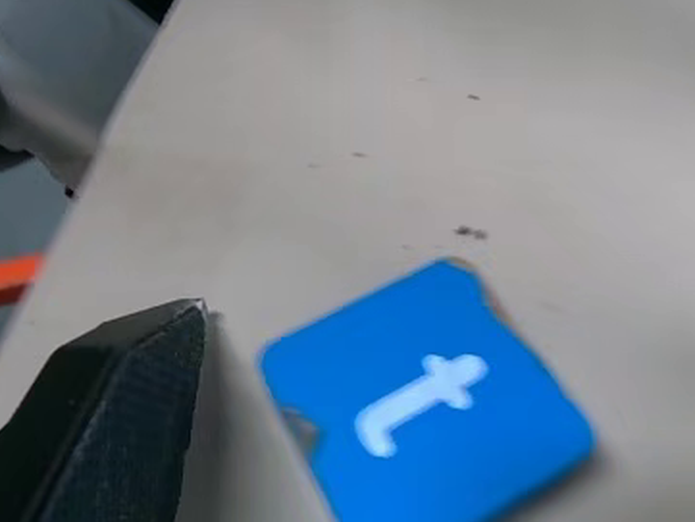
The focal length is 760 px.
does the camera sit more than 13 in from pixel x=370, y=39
No.
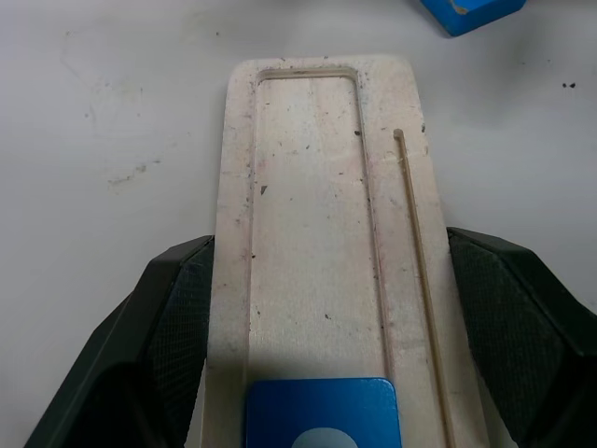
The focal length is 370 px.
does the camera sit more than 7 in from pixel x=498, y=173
No.
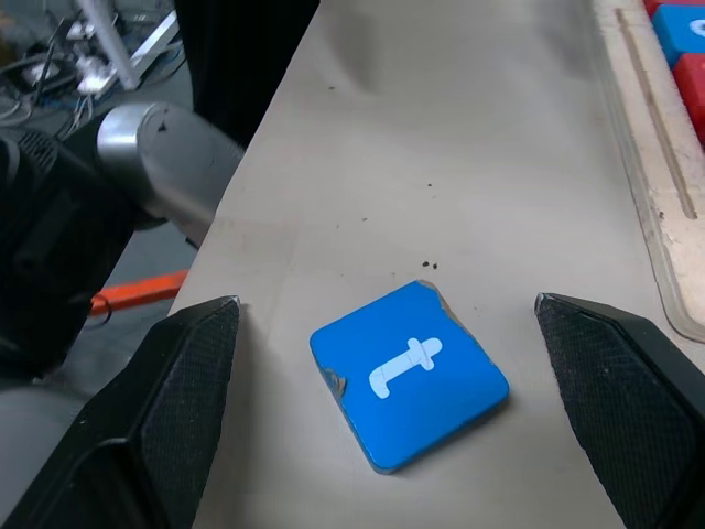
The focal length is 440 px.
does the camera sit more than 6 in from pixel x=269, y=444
No.
